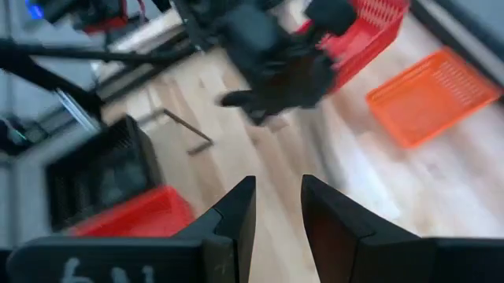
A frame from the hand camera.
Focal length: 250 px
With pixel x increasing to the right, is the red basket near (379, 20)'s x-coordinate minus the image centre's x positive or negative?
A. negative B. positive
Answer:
B.
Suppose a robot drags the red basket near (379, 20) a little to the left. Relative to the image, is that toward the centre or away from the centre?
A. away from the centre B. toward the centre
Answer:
B.
